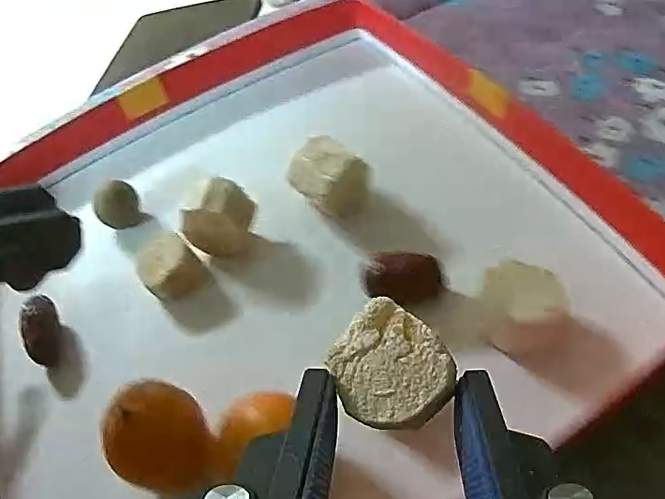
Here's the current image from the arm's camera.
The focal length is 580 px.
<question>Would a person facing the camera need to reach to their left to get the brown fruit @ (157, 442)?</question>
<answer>No</answer>
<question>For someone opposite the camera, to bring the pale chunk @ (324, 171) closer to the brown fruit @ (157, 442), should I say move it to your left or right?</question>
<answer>Right</answer>
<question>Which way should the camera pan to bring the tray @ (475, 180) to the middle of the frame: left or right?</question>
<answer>Right</answer>
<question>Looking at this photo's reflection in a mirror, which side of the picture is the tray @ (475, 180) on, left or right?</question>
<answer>Left</answer>
